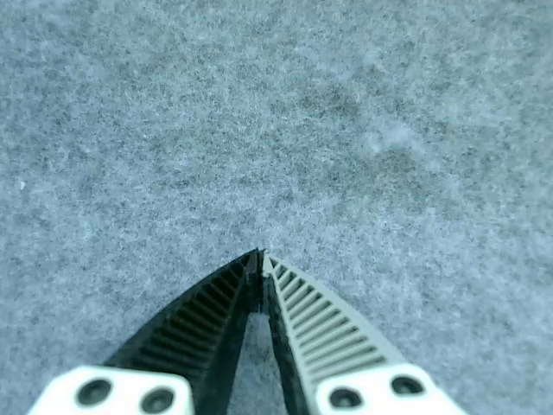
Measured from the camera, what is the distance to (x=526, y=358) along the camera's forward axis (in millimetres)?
121

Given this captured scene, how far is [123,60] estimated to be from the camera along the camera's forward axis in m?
0.14

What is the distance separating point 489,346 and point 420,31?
0.11m

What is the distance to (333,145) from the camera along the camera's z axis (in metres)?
0.14

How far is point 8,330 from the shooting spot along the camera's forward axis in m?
0.14

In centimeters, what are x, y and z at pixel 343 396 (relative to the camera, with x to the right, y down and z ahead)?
(1.3, 3.8, 7.9)

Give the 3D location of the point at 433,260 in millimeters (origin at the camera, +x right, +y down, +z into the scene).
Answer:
(51, 17, 128)

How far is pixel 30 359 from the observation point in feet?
0.46

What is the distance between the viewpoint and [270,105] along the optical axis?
0.455ft

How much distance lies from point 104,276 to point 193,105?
0.231 ft

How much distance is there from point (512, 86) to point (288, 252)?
96mm

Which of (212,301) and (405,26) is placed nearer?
(212,301)

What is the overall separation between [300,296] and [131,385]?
50mm

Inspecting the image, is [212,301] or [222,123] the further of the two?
[222,123]

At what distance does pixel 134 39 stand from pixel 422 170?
113 millimetres

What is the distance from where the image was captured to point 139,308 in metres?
0.14

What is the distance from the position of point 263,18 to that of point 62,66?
76 mm

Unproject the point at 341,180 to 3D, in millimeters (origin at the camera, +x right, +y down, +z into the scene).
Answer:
(22, -10, 134)

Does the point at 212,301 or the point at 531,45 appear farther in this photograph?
the point at 531,45

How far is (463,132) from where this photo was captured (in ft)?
0.44

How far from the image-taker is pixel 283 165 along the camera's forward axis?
0.14m
